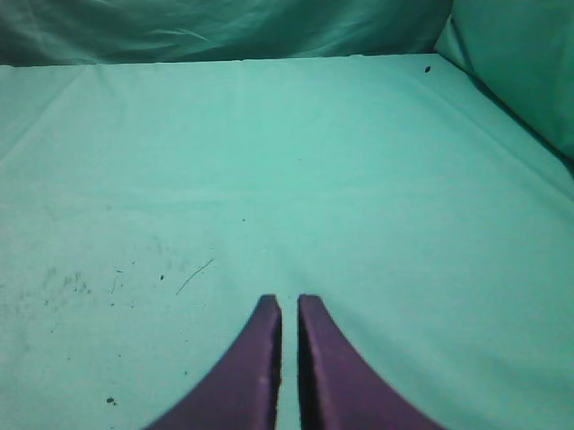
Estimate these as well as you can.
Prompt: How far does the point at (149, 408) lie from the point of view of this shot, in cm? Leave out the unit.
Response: 23.7

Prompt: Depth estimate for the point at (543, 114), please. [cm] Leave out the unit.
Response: 43.3

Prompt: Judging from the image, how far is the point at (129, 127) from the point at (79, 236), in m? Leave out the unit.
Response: 0.187

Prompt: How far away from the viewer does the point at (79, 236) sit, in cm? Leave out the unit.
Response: 35.1

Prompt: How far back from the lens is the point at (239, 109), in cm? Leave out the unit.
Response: 52.7

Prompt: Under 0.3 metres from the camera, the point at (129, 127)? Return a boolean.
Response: False

